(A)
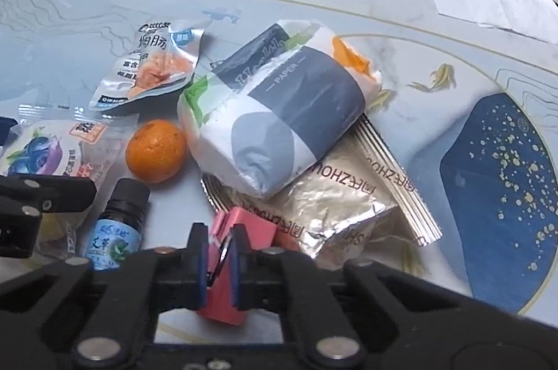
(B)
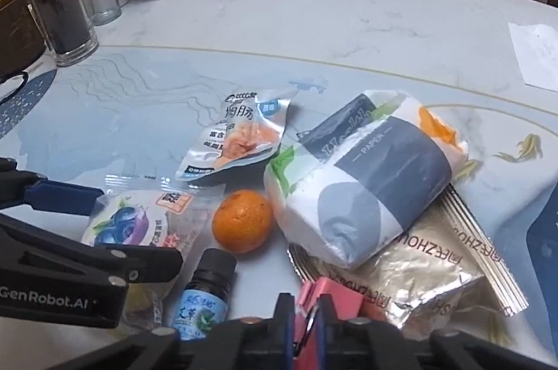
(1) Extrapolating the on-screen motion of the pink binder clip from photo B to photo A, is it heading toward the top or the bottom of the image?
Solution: the top
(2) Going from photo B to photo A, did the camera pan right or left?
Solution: right
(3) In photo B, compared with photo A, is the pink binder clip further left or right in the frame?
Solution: right
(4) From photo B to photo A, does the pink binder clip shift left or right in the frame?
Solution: left
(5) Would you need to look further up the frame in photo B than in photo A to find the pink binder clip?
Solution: no
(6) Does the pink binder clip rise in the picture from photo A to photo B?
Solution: no
